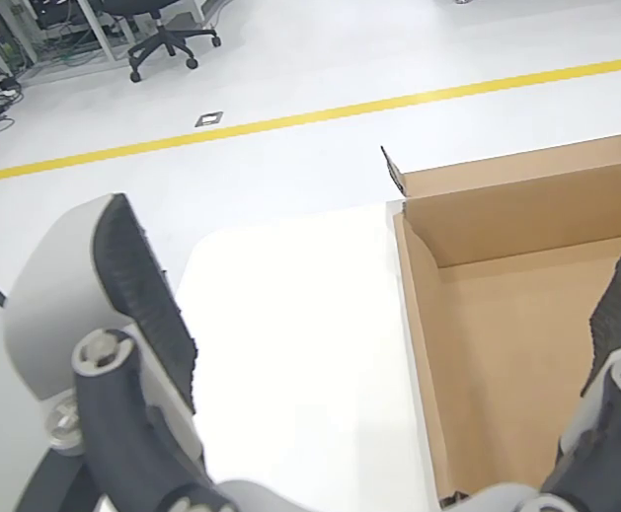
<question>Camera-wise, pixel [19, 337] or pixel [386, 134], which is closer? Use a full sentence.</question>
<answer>Between pixel [19, 337] and pixel [386, 134], the lens is nearest to pixel [19, 337].</answer>
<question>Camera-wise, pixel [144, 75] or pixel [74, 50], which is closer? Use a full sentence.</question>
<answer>Between pixel [144, 75] and pixel [74, 50], the lens is nearest to pixel [144, 75].</answer>
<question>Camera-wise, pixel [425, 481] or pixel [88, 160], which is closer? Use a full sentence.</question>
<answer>Between pixel [425, 481] and pixel [88, 160], the lens is nearest to pixel [425, 481].</answer>
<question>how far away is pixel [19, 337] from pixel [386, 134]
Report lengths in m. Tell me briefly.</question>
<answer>distance from pixel [386, 134] to pixel [19, 337] is roughly 1.89 m</answer>
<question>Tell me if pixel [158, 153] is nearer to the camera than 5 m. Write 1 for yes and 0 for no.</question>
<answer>1</answer>
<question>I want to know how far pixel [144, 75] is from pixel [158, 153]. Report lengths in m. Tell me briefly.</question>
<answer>The distance separating pixel [144, 75] and pixel [158, 153] is roughly 1.09 m.</answer>
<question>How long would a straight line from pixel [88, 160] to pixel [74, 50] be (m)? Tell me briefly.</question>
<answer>The estimated distance from pixel [74, 50] to pixel [88, 160] is 1.94 m.</answer>
